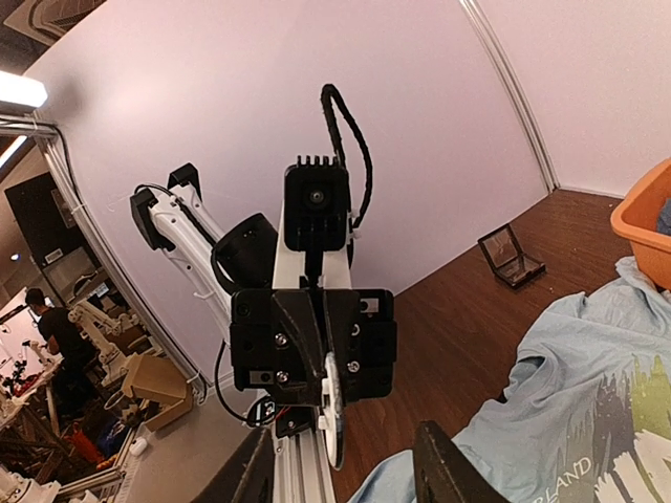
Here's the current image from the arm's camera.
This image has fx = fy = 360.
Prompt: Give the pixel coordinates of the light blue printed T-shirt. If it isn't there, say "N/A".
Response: (x=588, y=398)

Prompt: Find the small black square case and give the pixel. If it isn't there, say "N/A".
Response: (x=512, y=255)

